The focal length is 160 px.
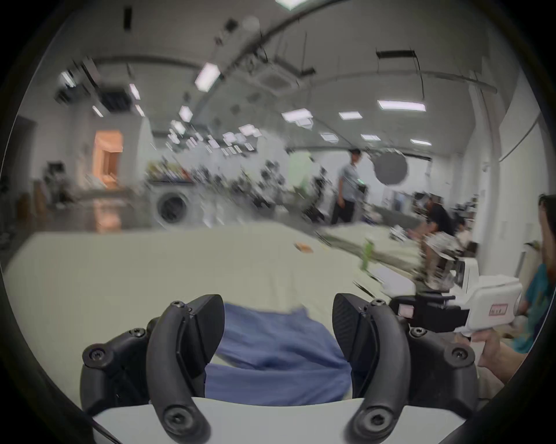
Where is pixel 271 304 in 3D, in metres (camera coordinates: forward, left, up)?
(0.470, 0.022, -0.255)

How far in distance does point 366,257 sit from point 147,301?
928mm

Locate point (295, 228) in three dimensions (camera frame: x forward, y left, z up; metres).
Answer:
(3.726, -0.383, -0.140)

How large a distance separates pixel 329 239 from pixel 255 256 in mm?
1250

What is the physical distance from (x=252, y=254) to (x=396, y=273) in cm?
76.6

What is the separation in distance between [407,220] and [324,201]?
2.634 meters

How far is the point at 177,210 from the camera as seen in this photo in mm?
1864

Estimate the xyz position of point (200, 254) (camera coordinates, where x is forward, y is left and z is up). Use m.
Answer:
(0.694, 0.357, -0.147)

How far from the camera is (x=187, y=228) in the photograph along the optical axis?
959 mm

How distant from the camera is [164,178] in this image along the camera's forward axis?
162.0 centimetres

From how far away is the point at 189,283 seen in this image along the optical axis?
48.3cm

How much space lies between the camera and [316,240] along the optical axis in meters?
1.154

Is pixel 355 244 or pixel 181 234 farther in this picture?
pixel 355 244

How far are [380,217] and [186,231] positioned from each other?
11.060ft

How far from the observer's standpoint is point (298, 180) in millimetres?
5778

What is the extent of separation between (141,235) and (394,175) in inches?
158.62

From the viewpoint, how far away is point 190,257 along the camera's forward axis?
0.644 metres

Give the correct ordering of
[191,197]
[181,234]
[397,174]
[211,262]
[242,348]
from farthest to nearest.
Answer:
[397,174]
[191,197]
[181,234]
[211,262]
[242,348]

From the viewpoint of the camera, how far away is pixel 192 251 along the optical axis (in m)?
0.703

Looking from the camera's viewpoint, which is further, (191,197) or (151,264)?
(191,197)

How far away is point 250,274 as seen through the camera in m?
0.618

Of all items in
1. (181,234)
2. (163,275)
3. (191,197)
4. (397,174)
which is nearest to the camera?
(163,275)

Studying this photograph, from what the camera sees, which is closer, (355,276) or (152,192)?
(355,276)
